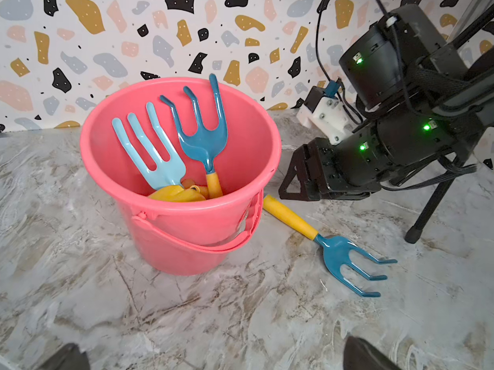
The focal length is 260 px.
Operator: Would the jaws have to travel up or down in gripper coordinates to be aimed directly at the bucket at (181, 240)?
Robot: down
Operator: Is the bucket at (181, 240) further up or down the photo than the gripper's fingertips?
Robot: up
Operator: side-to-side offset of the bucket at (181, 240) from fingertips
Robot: left 32 mm
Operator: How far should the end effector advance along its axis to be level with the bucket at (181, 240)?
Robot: approx. 145 mm
